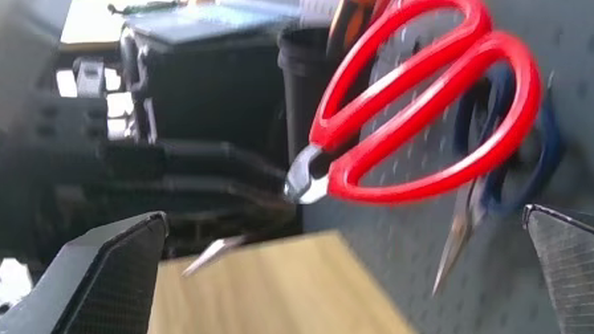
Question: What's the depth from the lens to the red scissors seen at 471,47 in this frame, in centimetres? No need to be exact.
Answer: 19 centimetres

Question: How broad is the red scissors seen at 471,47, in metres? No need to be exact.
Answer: 0.08 metres

